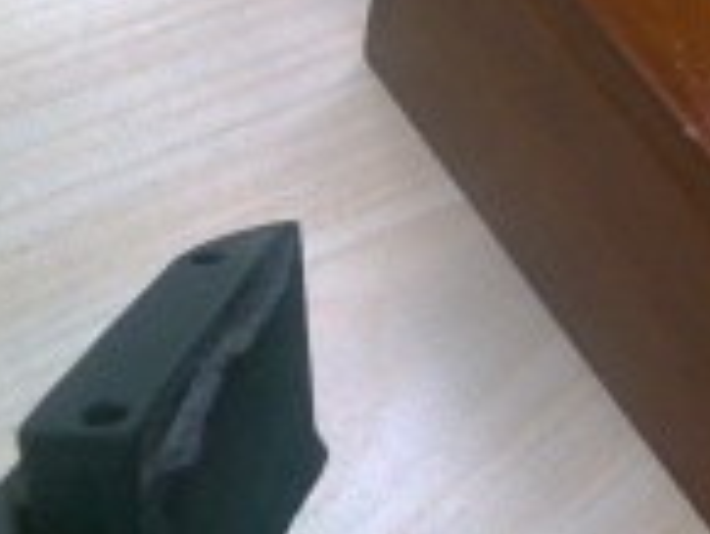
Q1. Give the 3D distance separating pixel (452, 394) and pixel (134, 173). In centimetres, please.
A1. roughly 6.8 cm

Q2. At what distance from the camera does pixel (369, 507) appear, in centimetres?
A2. roughly 16.9 cm

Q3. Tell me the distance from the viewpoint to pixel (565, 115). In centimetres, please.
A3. roughly 16.3 cm

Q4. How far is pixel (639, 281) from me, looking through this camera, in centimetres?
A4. roughly 16.2 cm

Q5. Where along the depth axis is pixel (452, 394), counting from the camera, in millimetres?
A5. roughly 180 mm

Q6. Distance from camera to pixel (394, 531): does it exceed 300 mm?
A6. no

